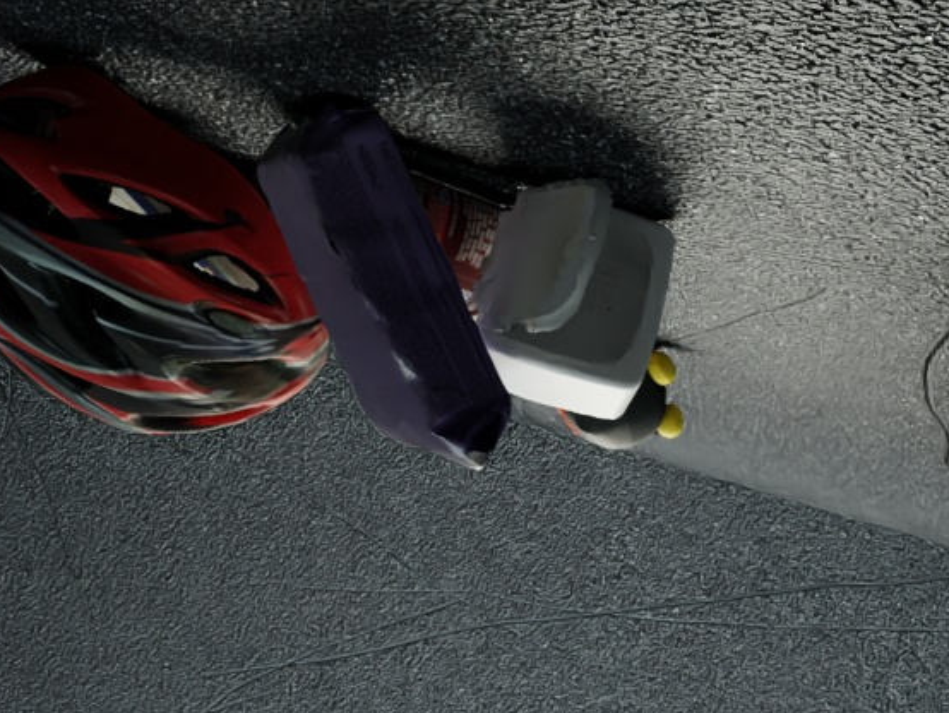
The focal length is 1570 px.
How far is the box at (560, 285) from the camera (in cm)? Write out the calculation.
Edge pixels: (601, 182), (542, 405)
Actual size ≈ 12.3 cm
Size in pixels = √((601 − 542)² + (405 − 182)²) = 231 px
Distance = focal length × actual size ÷ size in pixels = 1570 × 12.3 ÷ 231 = 83.6 cm
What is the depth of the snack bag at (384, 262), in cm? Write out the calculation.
Edge pixels: (312, 112), (467, 467)
Actual size ≈ 20.9 cm
Size in pixels = √((467 − 312)² + (467 − 112)²) = 387 px
Distance = focal length × actual size ÷ size in pixels = 1570 × 20.9 ÷ 387 = 84.8 cm
